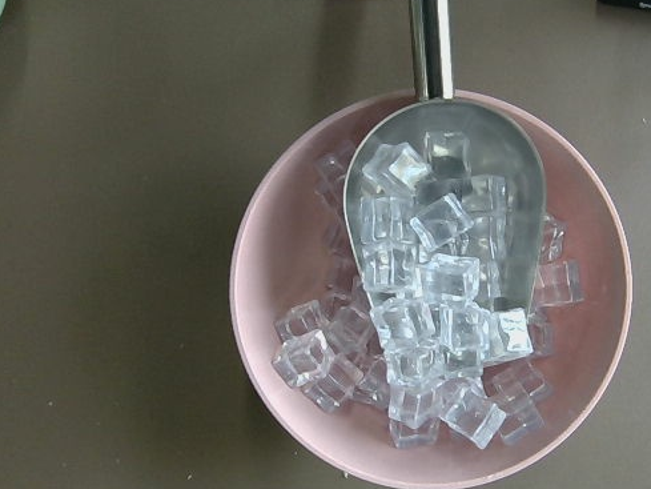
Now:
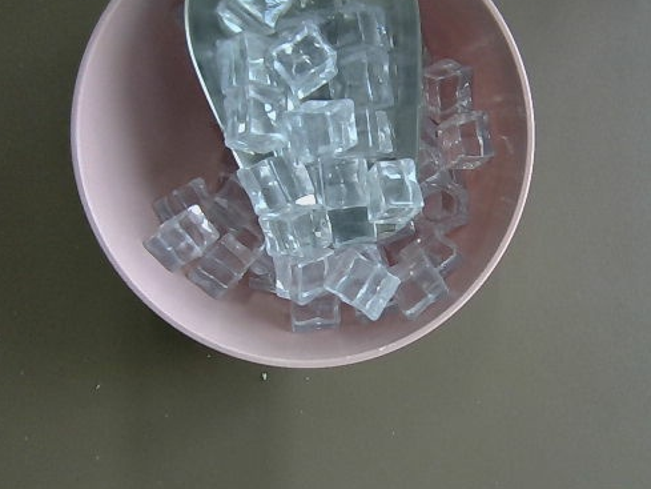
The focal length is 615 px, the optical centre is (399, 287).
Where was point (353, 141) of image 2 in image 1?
[475, 292]
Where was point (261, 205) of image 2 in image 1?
[387, 340]
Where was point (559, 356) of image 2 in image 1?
[614, 469]
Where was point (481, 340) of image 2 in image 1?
hidden
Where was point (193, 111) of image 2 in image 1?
[310, 236]
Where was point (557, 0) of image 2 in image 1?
[627, 154]
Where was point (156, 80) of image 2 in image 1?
[290, 215]
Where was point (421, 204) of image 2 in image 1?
[529, 349]
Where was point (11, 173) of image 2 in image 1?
[126, 274]
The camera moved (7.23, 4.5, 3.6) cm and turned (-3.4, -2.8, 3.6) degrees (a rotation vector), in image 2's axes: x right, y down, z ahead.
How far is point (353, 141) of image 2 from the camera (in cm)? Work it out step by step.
Match in image 1: (475, 292)
Lens distortion: small
With the camera's turn undone = (475, 292) rotated by (3.4, 2.8, -3.6) degrees = (505, 250)
Shift in x = 505 − 353 = 152 px
Pixels from centre = 505 − 399 = 106 px
Depth = (focal length × move right − pixels from centre × move ahead) / shift = (615 × 7.23 − 106 × 3.6) / 152 = (4446.45 − 381.6) / 152 = 4064.85 / 152 = 26.7 cm
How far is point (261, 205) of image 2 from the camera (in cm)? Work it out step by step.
Match in image 1: (387, 340)
Lens distortion: small
With the camera's turn undone = (387, 340) rotated by (3.4, 2.8, -3.6) degrees = (419, 303)
Shift in x = 419 − 261 = 158 px
Pixels from centre = 419 − 399 = 20 px
Depth = (focal length × move right − pixels from centre × move ahead) / shift = (615 × 7.23 − 20 × 3.6) / 158 = (4446.45 − 72) / 158 = 4374.45 / 158 = 27.7 cm
